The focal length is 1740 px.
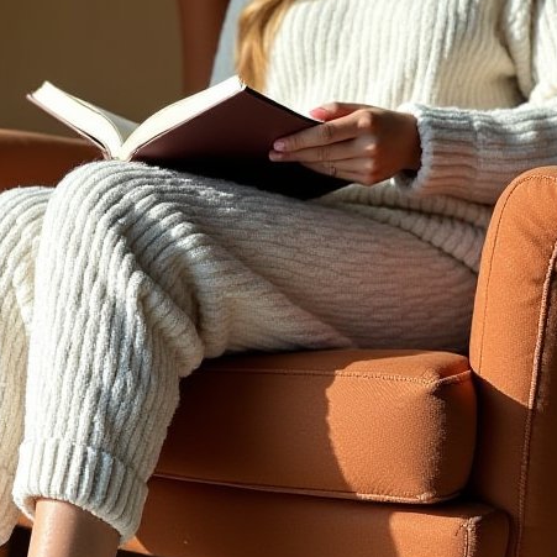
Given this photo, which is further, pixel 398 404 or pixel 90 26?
pixel 90 26

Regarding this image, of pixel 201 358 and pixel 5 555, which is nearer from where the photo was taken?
pixel 201 358

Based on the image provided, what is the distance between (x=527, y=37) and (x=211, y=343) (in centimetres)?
57

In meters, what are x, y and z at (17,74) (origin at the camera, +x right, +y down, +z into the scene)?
(-0.39, -0.30, 2.57)

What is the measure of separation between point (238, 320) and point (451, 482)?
247 millimetres

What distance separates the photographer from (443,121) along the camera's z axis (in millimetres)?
1734

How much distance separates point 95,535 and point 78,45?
1.20 metres

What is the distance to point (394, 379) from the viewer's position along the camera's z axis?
5.21ft

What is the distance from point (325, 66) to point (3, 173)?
392 mm

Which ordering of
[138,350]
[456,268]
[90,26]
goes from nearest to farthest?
[138,350]
[456,268]
[90,26]

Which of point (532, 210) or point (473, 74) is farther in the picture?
point (473, 74)

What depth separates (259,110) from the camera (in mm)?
1572

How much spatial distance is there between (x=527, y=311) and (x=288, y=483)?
0.27 metres

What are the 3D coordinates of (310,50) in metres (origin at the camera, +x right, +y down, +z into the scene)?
(0.04, -0.26, 2.01)

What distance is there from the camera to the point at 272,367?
64.7 inches

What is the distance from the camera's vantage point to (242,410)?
1652mm

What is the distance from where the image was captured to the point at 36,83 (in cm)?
258

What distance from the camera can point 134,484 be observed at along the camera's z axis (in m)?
1.54

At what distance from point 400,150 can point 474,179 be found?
0.09 m

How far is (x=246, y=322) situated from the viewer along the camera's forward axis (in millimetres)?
1652

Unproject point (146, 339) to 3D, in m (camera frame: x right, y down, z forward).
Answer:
(-0.12, 0.05, 1.54)

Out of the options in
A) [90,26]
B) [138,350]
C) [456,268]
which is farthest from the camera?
[90,26]

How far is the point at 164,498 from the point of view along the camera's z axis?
174 cm
